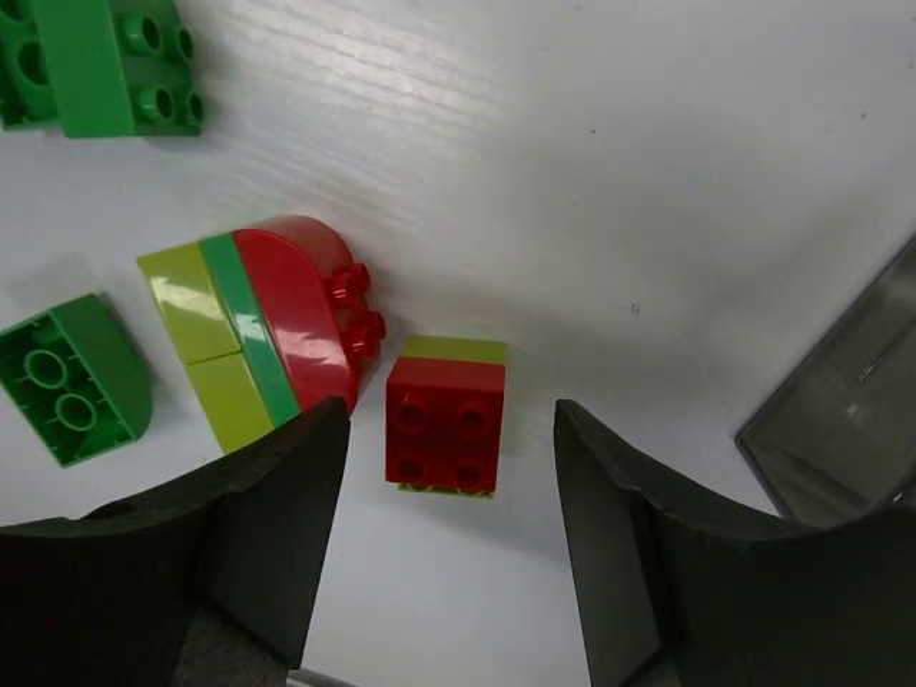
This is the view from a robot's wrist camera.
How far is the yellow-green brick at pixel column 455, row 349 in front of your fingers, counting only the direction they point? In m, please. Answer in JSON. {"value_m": 0.027}
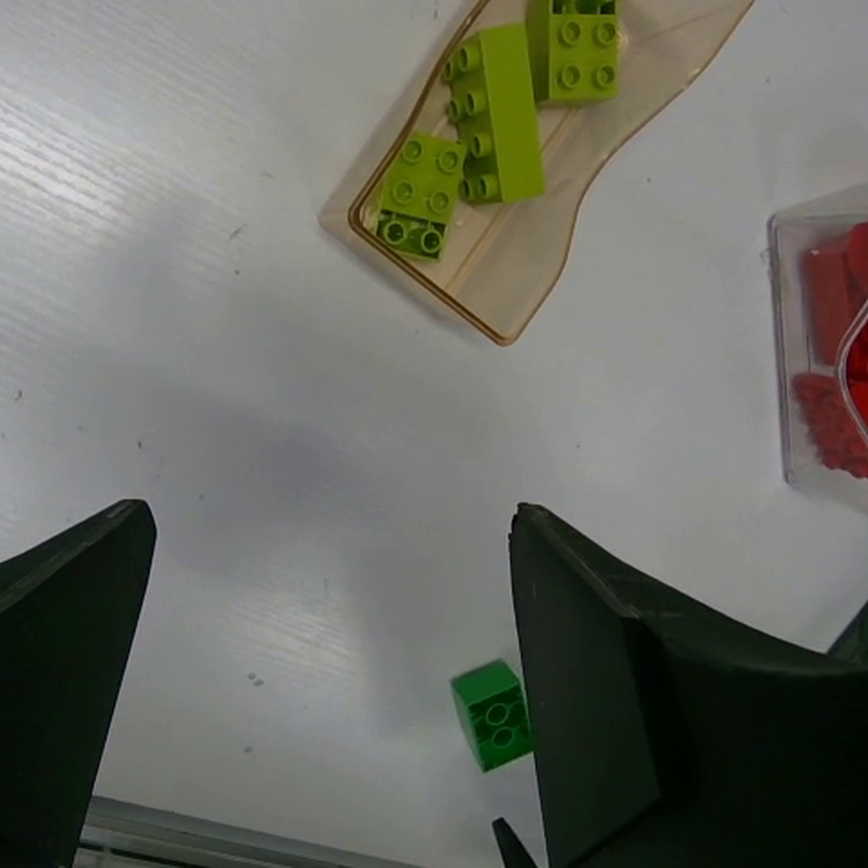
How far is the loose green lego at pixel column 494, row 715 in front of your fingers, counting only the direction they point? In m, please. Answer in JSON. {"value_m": 0.042}
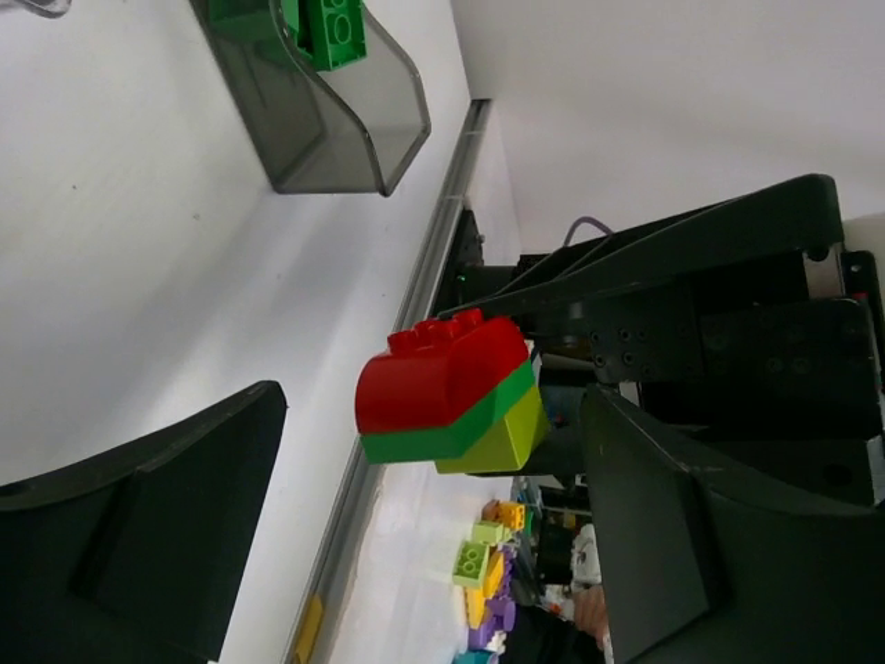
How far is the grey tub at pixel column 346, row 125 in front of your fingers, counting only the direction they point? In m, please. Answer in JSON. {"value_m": 0.142}
